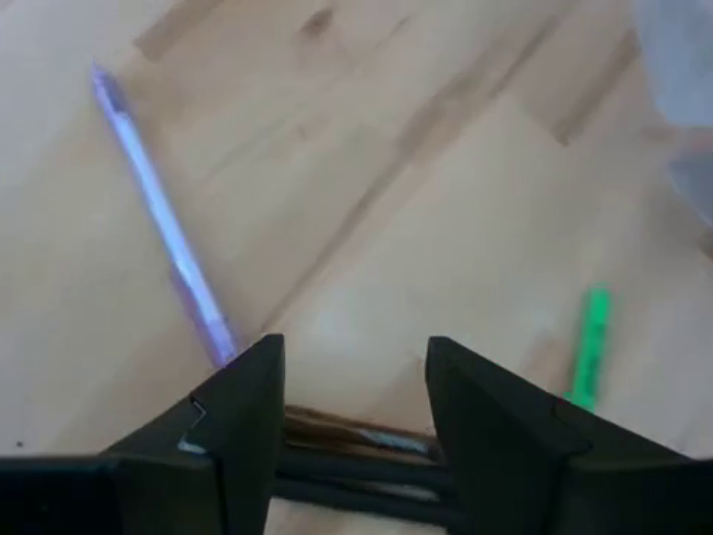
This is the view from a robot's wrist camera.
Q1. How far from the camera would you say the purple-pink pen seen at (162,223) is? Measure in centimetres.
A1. About 18.9 cm.

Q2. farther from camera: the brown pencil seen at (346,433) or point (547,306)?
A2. Point (547,306).

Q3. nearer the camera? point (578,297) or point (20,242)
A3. Point (20,242).

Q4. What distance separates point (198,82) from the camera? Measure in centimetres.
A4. About 20.2 cm.

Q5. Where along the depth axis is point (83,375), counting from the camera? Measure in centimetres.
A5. About 17.4 cm.

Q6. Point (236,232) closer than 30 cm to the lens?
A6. Yes.

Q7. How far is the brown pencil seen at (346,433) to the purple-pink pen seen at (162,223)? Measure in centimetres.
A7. About 11.4 cm.

